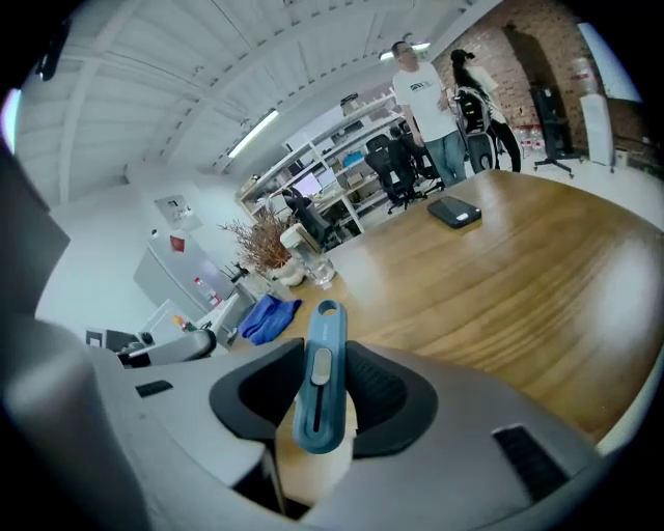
What depth does the camera see the surface at (276,161) at in cm? Just the number.
304.9

Do you have the single blue utility knife in sight?
Yes.

